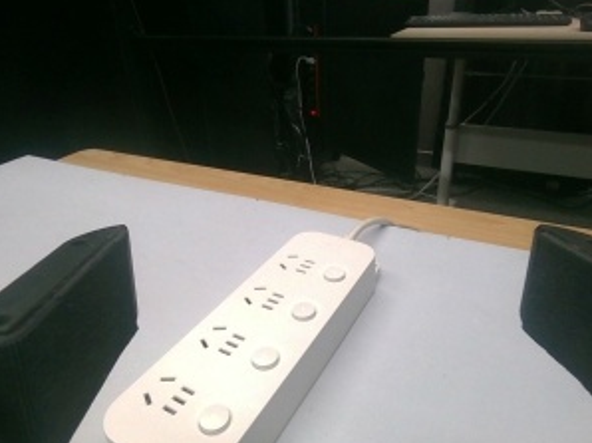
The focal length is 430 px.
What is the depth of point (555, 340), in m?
0.084
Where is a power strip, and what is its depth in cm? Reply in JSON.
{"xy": [253, 350], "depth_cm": 23.5}
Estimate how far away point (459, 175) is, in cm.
202.9
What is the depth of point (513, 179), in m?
1.966
